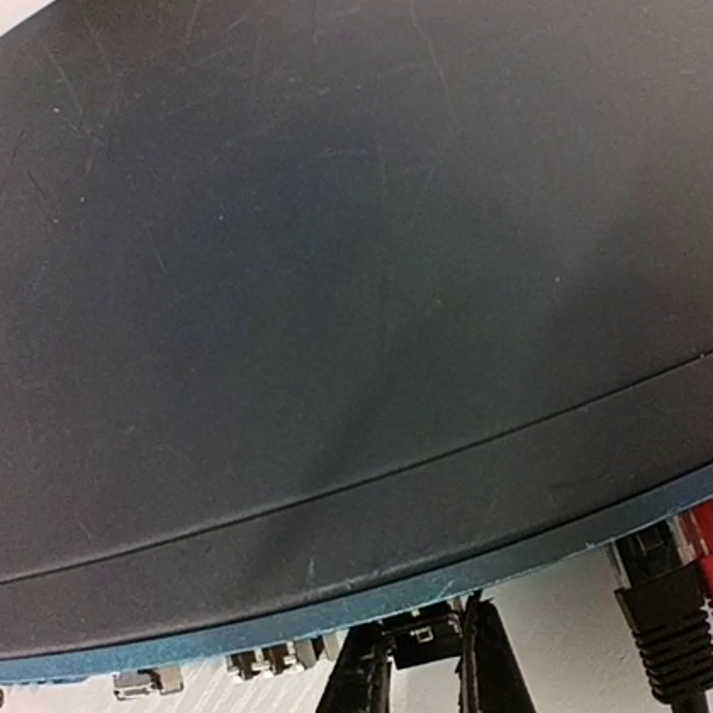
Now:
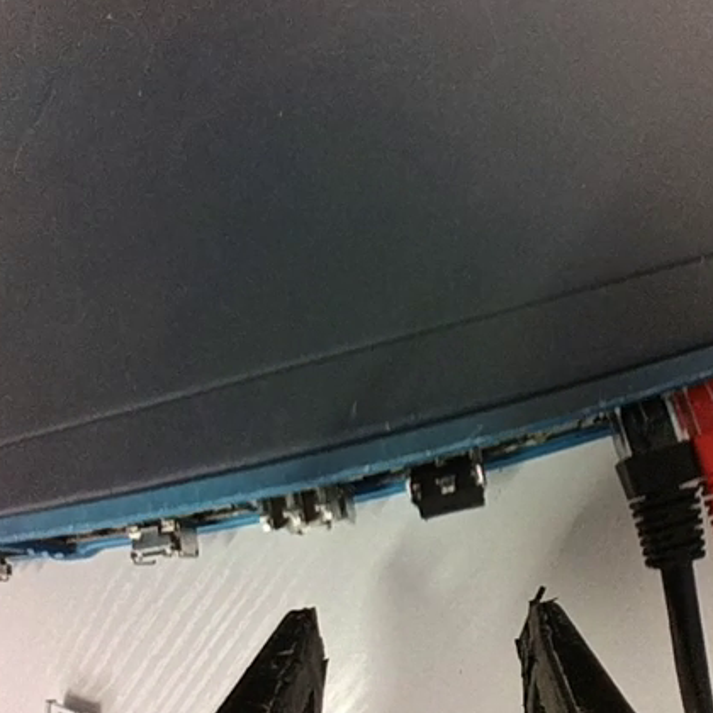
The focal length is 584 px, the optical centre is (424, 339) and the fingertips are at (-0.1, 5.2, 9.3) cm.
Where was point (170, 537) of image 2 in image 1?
[150, 675]
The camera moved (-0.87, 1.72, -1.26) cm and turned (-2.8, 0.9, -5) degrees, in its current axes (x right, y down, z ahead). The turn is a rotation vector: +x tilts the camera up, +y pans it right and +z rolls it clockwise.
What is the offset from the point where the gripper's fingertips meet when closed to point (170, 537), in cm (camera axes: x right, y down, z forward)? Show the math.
In image 1: (150, 675)
Lens distortion: too large to triangulate
Estimated depth ≈ 11.4 cm
Right of the camera ≈ -5.5 cm
Down from the camera ≈ 4.3 cm
Offset = (right, down, depth) − fingertips = (-5.5, 4.3, 11.4) − (-0.1, 5.2, 9.3) = (-5.4, -0.9, 2.1) cm
Would closing now pinch that exact spot? no
